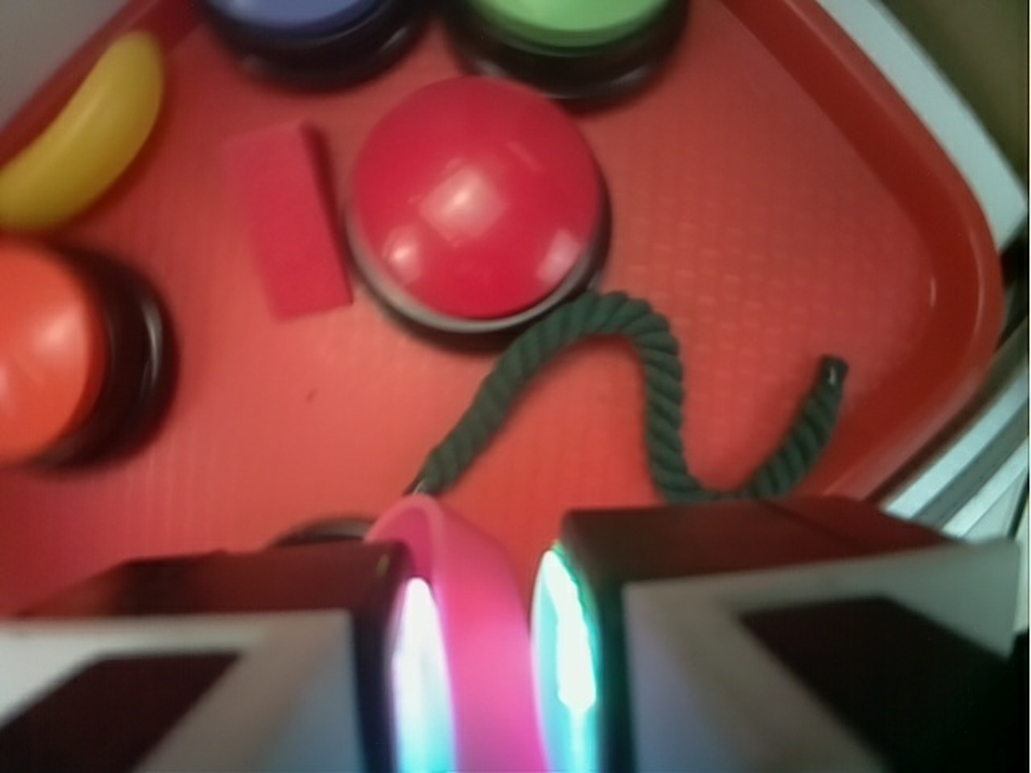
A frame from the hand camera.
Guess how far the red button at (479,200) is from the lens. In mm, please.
Roughly 151 millimeters.
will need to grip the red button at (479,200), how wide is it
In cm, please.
Maybe 7.7 centimeters.
